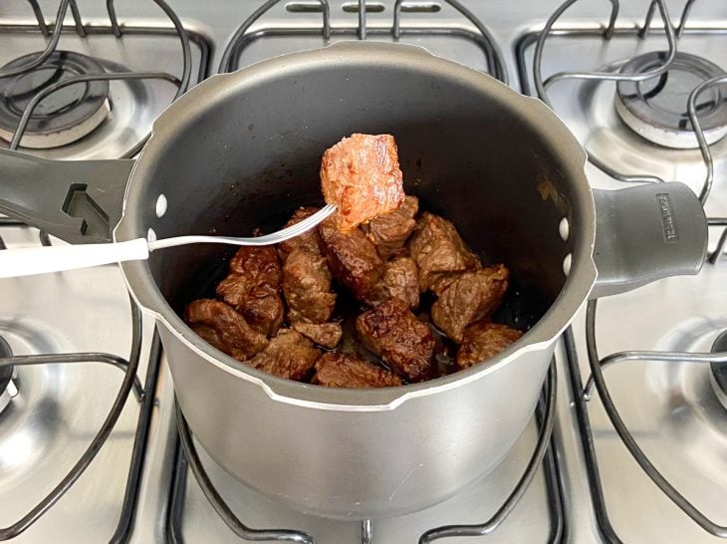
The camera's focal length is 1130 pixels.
Query: Estimate how far point (447, 101) lies from the pot side handle @ (646, 236) in the physical scene. Reply in plain English.
Result: Somewhere around 13.4 centimeters.
Query: Estimate how far point (671, 308) lies from point (78, 38) in the physical scene. Reply in plain English.
Result: Somewhere around 43.4 centimeters.
Query: Report the depth value at the pot side handle @ (646, 236). Reply in plain English.
Result: 52.6 centimeters or so.
